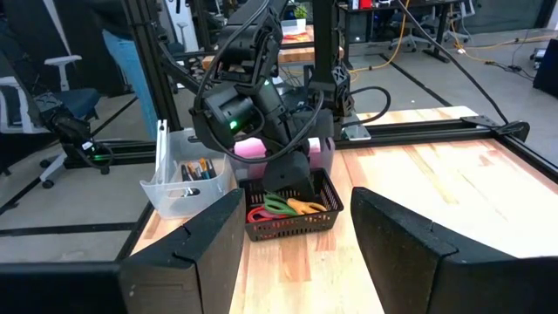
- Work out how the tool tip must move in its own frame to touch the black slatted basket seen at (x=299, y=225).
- Shift 0.9 inches to the right, 7.6 inches down and 10.5 inches forward.
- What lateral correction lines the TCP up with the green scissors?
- About 0.5 inches to the left.
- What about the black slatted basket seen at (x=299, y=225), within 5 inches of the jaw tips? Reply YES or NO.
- NO
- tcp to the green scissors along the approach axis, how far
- That'd be 12.6 inches.
